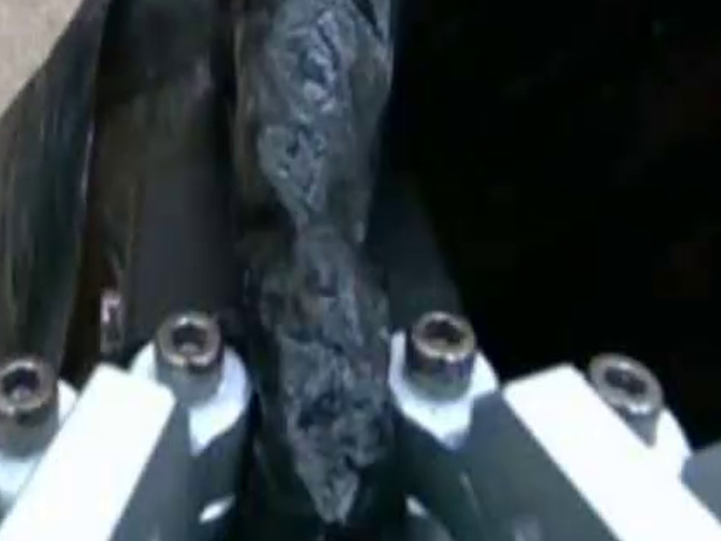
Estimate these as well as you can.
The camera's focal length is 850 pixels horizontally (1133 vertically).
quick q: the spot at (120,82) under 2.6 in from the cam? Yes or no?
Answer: No
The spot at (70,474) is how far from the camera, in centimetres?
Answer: Approximately 7.6 cm
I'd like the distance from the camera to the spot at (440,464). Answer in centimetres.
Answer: Approximately 9.7 cm
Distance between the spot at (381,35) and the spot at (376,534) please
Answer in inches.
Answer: Approximately 1.9 in
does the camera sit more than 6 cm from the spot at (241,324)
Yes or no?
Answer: Yes
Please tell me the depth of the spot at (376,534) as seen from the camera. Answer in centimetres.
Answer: Approximately 9.4 cm
